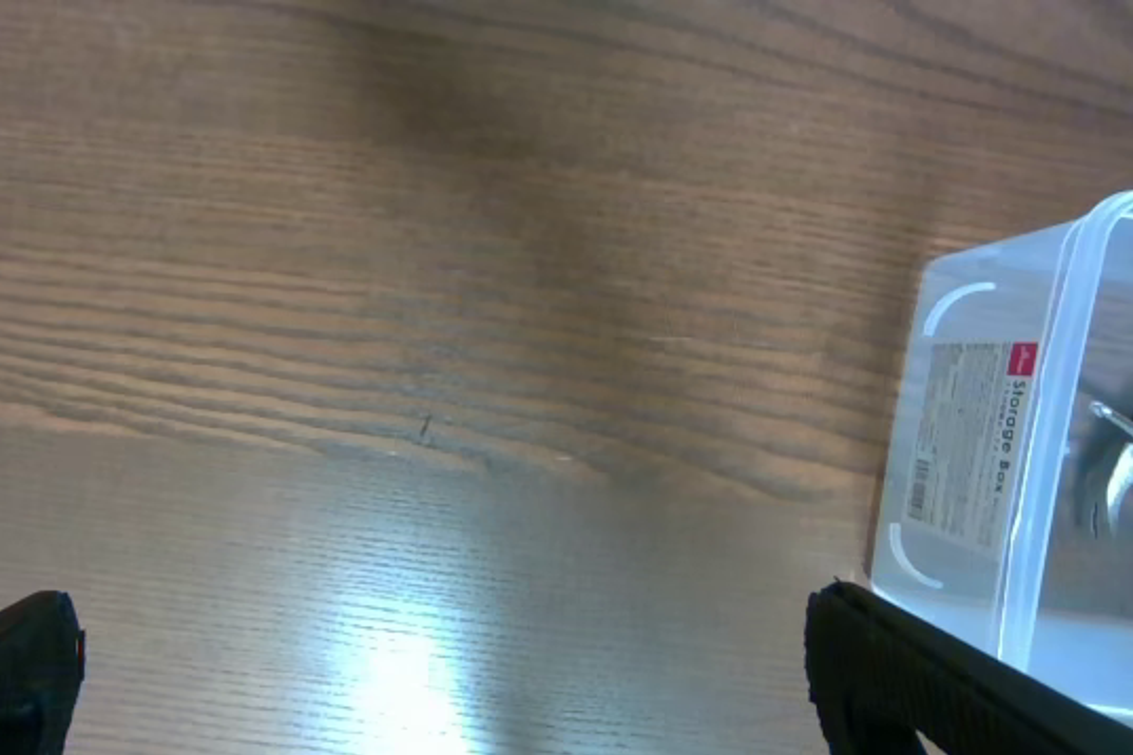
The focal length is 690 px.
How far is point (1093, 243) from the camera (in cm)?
21.2
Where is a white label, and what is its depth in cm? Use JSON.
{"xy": [980, 382], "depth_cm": 25.2}
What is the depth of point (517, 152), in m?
0.312
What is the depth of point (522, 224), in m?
0.314
